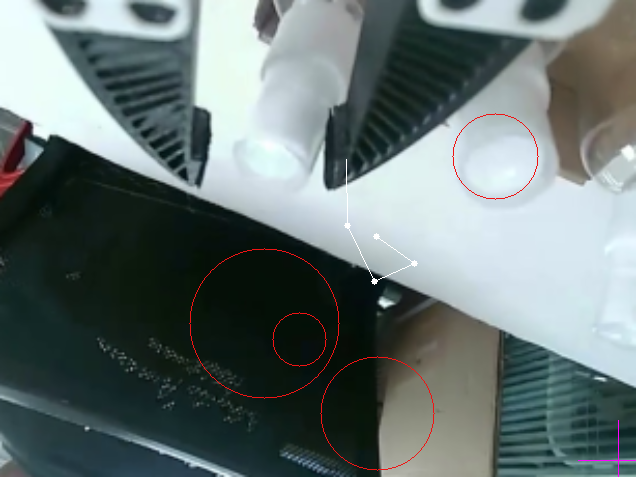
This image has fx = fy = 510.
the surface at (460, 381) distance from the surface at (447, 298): 948 millimeters
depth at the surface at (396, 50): 90 millimeters
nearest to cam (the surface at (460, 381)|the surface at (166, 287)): the surface at (166, 287)
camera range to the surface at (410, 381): 1503 millimeters
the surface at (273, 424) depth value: 487 millimeters
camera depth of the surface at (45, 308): 462 millimeters
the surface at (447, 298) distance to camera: 467 millimeters
